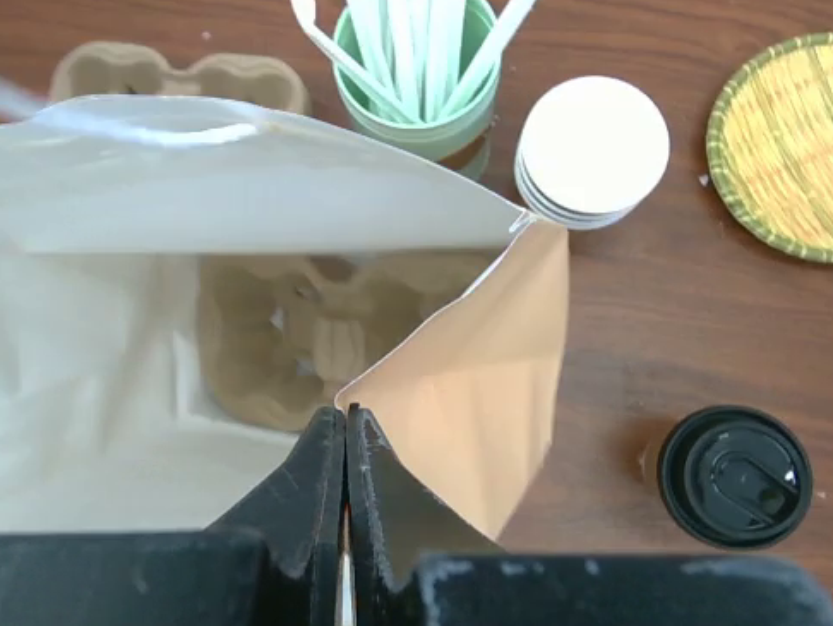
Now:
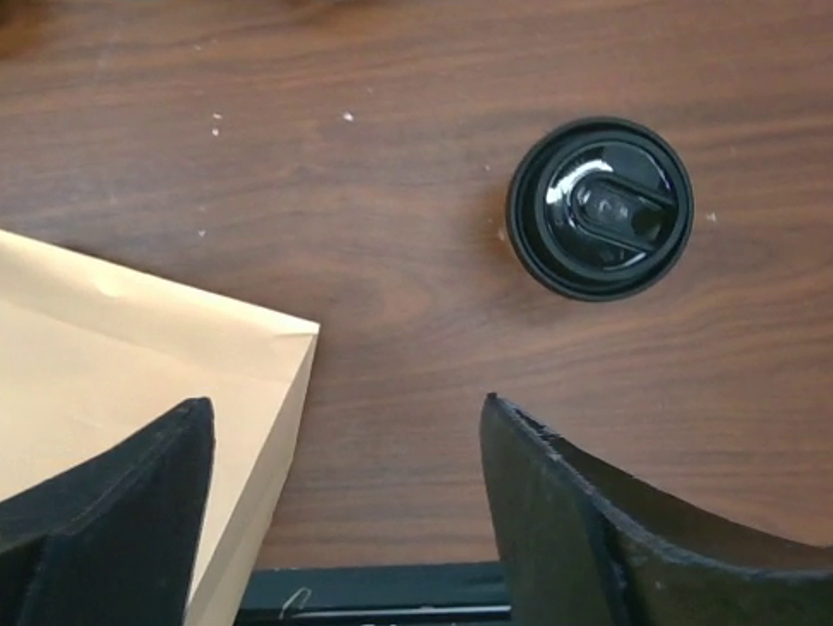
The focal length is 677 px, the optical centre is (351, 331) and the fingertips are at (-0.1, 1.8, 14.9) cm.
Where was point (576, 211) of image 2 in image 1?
[716, 474]
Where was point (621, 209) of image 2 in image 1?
[753, 484]
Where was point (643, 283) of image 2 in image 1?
[756, 545]
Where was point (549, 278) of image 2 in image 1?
[681, 517]
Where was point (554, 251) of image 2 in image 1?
[692, 499]
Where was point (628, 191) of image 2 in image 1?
[762, 472]
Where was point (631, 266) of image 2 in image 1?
[751, 530]
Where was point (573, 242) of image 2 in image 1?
[708, 498]
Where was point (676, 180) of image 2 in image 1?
[802, 477]
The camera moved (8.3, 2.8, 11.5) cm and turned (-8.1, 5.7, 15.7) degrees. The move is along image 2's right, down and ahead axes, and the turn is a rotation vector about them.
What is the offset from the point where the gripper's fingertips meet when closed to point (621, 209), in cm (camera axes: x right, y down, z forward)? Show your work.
In image 1: (753, 484)
Lens distortion: small
With the camera's turn undone = (753, 484) rotated by (8.1, -5.7, -15.7) degrees = (676, 284)
Parallax in y = 284 − 209 = 75 px
Pixels from centre = 284 − 331 = -47 px
Depth = (focal length × move down − pixels from centre × move ahead) / parallax = (677 × 2.8 − (-47) × 11.5) / 75 = (1895.6 − (-540.5)) / 75 = 2436.1 / 75 = 32.5 cm
Right of the camera = (x − centre x) × depth / focal length = (621 − 351) × 32.5 / 677 = 13.0 cm
Down from the camera = (y − centre y) × depth / focal length = (209 − 331) × 32.5 / 677 = -5.9 cm
Offset = (right, down, depth) − fingertips = (13.0, -5.9, 32.5) − (-0.1, 1.8, 14.9) = (13.1, -7.7, 17.6) cm
Is that point where the fingertips would close? no
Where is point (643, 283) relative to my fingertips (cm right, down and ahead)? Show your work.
In image 1: (756, 545)
Lens distortion: small
With the camera's turn undone = (756, 545) rotated by (8.1, -5.7, -15.7) degrees = (689, 338)
Parallax in y = 338 − 283 = 55 px
Pixels from centre = 338 − 331 = 7 px
Depth = (focal length × move down − pixels from centre × move ahead) / parallax = (677 × 2.8 − 7 × 11.5) / 55 = (1895.6 − 80.5) / 55 = 1815.1 / 55 = 33.0 cm
Right of the camera = (x − centre x) × depth / focal length = (643 − 351) × 33.0 / 677 = 14.2 cm
Down from the camera = (y − centre y) × depth / focal length = (283 − 331) × 33.0 / 677 = -2.3 cm
Offset = (right, down, depth) − fingertips = (14.2, -2.3, 33.0) − (-0.1, 1.8, 14.9) = (14.3, -4.1, 18.1) cm
Is that point where the fingertips would close? no
